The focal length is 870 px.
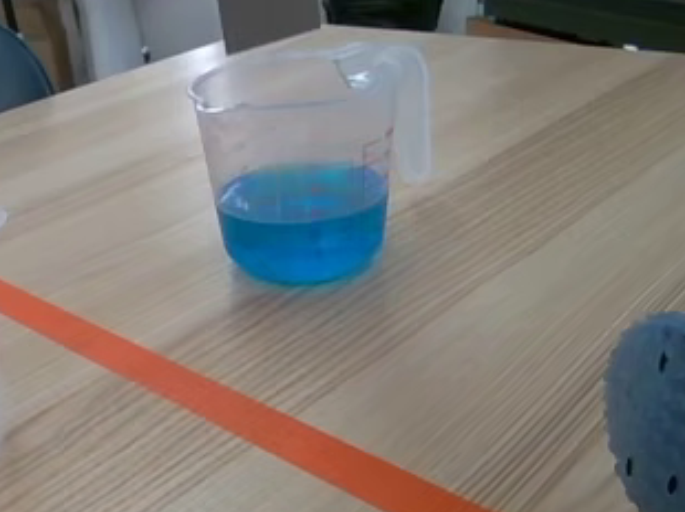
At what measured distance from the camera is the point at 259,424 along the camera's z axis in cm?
30.4

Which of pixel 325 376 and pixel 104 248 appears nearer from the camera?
pixel 325 376

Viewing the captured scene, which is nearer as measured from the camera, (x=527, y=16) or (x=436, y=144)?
(x=436, y=144)

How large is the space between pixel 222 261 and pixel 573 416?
7.56 inches

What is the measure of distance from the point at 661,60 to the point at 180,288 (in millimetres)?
472

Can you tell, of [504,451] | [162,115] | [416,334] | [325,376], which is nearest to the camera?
[504,451]

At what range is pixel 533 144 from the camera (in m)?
0.562

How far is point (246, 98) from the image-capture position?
0.426 m

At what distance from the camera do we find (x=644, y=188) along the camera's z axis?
1.608 feet

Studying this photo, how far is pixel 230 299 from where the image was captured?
39.3 cm

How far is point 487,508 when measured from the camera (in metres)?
0.265

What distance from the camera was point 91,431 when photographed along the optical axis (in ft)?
0.994

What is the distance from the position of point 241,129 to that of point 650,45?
0.655 metres

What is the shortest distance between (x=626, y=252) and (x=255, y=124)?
182 mm

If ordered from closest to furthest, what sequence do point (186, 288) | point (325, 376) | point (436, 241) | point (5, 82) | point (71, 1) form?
point (325, 376)
point (186, 288)
point (436, 241)
point (5, 82)
point (71, 1)

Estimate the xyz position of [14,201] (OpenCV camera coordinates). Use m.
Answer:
(-0.201, -0.034, 0.518)

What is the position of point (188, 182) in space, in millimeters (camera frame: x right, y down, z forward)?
(-95, -45, 535)

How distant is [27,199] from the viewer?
0.521m

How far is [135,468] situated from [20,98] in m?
0.527

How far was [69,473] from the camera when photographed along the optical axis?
28.0 cm

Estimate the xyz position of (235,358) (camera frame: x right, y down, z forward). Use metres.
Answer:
(-0.043, 0.041, 0.346)

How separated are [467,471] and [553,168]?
0.279m

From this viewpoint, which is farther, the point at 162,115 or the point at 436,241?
the point at 162,115
